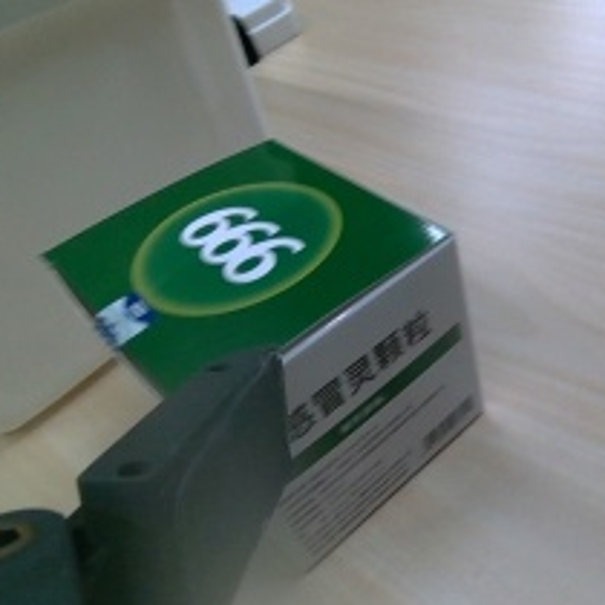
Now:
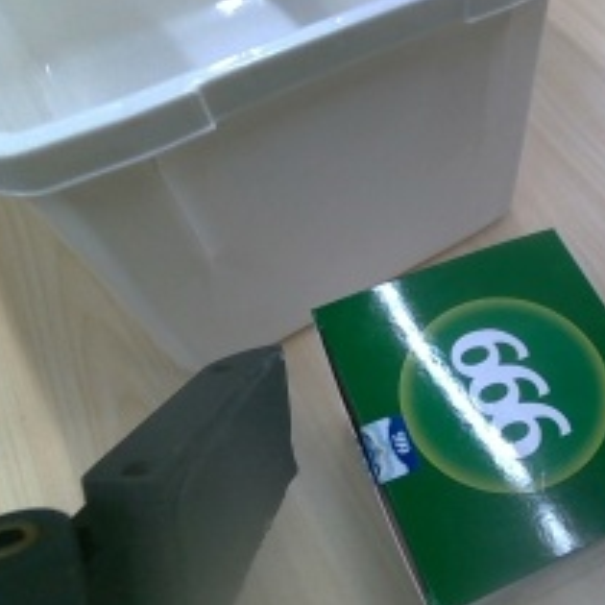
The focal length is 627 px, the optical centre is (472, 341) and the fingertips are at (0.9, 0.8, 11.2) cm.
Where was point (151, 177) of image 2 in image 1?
out of view
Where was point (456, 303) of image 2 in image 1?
[184, 205]
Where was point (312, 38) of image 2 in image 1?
out of view
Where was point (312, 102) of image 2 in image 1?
out of view
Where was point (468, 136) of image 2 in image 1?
[194, 121]
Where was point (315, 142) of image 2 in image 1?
[17, 122]
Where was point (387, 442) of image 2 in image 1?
[124, 314]
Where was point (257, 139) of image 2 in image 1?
out of view
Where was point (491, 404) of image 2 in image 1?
[223, 255]
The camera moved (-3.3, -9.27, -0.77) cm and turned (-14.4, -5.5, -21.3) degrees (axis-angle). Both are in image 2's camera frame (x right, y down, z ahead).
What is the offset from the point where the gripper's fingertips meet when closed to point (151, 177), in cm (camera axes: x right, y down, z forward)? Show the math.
Same point in image 1: out of view, so can't triangulate
Estimated depth ≈ 14.7 cm
Right of the camera = (x - centre x) × depth / focal length = (151 - 472) × 14.7 / 627 = -7.5 cm
Down from the camera = (y - centre y) × depth / focal length = (177 - 341) × 14.7 / 627 = -3.8 cm
Offset = (right, down, depth) - fingertips = (-7.5, -3.8, 14.7) - (0.9, 0.8, 11.2) = (-8.4, -4.6, 3.5) cm
Would the fingertips close on that exact spot? no
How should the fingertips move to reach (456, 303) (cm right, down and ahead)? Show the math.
Same point in image 1: (184, 205)
Lens distortion: small
Corrected for the turn = (184, 205) rotated by (14.4, 5.5, 21.3) degrees = (329, -58)
Disparity in y = -58 - 303 = -361 px
Pixels from centre = -58 - 341 = -399 px
Depth = (focal length × move down - pixels from centre × move ahead) / disparity = (627 × (-9.27) - (-399) × (-0.77)) / (-361) = (-5812.29 - 307.23) / (-361) = -6119.52 / (-361) = 17.0 cm
Right of the camera = (x - centre x) × depth / focal length = (456 - 472) × 17.0 / 627 = -0.4 cm
Down from the camera = (y - centre y) × depth / focal length = (303 - 341) × 17.0 / 627 = -1.0 cm
Offset = (right, down, depth) - fingertips = (-0.4, -1.0, 17.0) - (0.9, 0.8, 11.2) = (-1.3, -1.8, 5.8) cm
Would the fingertips close on that exact spot? no
